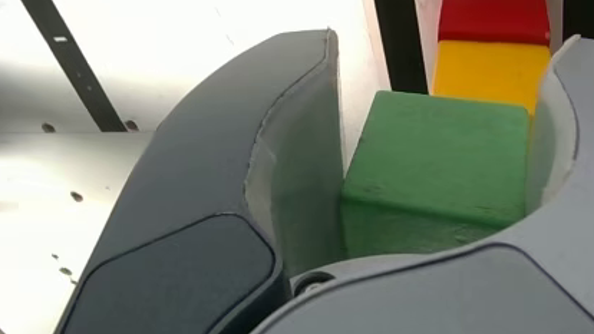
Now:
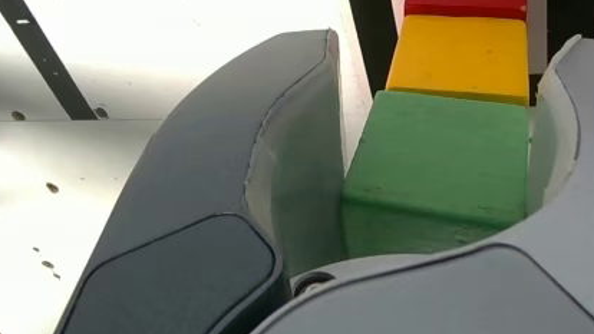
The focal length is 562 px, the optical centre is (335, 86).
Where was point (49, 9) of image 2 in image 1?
[87, 27]
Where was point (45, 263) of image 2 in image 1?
[63, 269]
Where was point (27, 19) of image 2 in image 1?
[65, 37]
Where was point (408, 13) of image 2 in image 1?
[440, 39]
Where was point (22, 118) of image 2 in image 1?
[52, 130]
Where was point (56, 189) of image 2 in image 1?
[80, 198]
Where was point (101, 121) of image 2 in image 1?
[130, 133]
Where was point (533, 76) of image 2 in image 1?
hidden
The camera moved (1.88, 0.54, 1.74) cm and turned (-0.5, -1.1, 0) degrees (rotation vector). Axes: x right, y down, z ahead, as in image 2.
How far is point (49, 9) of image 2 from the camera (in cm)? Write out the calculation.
In image 1: (87, 27)
Lens distortion: small
Without the rotation = (87, 27) rotated by (0.5, 1.1, 0) degrees = (100, 23)
Shift in x = 100 - 49 = 51 px
Pixels from centre = 100 - 335 = -235 px
Depth = (focal length * move right - pixels from centre * move ahead) / shift = (562 * 1.88 - (-235) * 1.74) / 51 = (1056.56 - (-408.9)) / 51 = 1465.46 / 51 = 28.7 cm
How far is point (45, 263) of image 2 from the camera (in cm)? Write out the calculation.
In image 1: (63, 269)
Lens distortion: small
Without the rotation = (63, 269) rotated by (0.5, 1.1, 0) degrees = (77, 262)
Shift in x = 77 - 45 = 32 px
Pixels from centre = 77 - 335 = -258 px
Depth = (focal length * move right - pixels from centre * move ahead) / shift = (562 * 1.88 - (-258) * 1.74) / 32 = (1056.56 - (-448.92)) / 32 = 1505.48 / 32 = 47.0 cm
